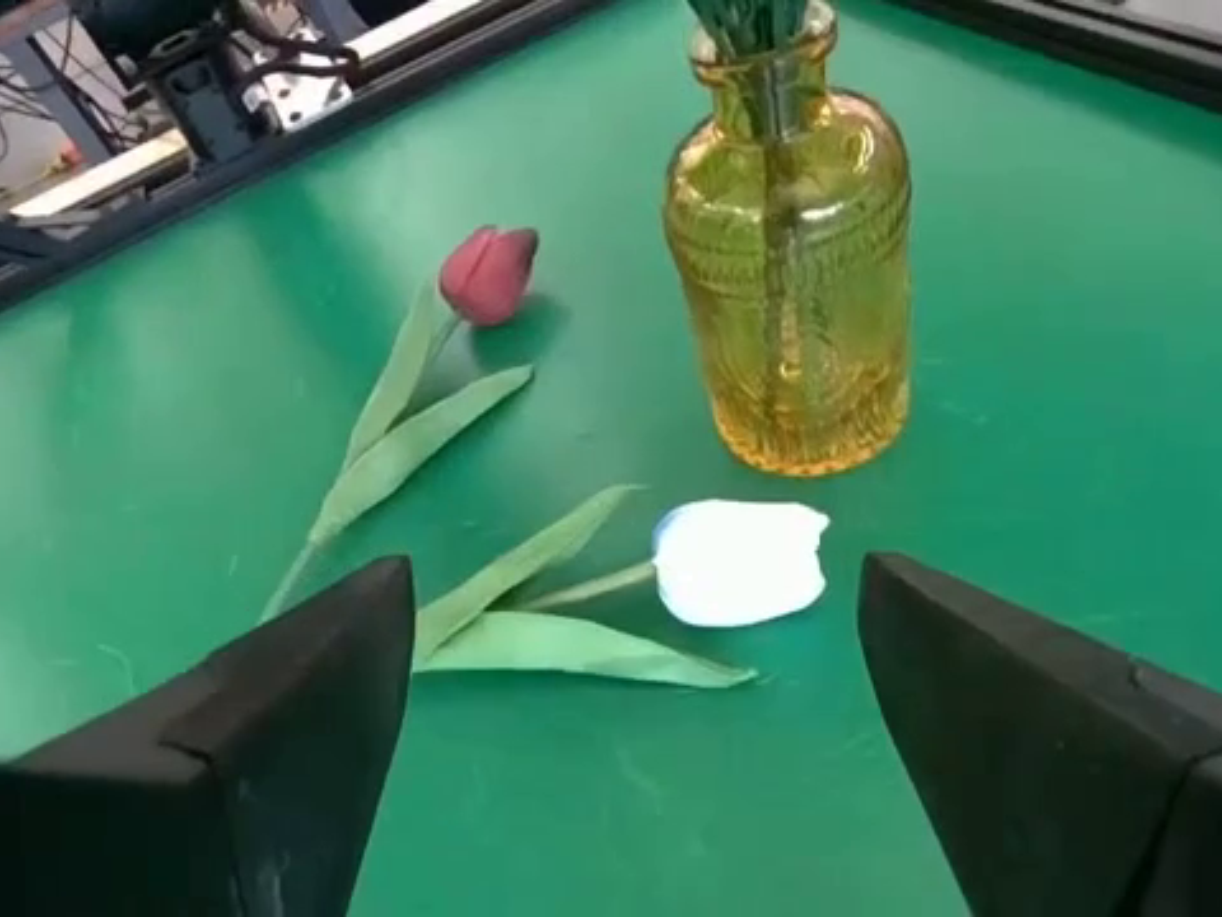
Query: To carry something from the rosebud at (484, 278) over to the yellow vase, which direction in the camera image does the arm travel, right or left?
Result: right
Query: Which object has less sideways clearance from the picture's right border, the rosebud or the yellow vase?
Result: the yellow vase
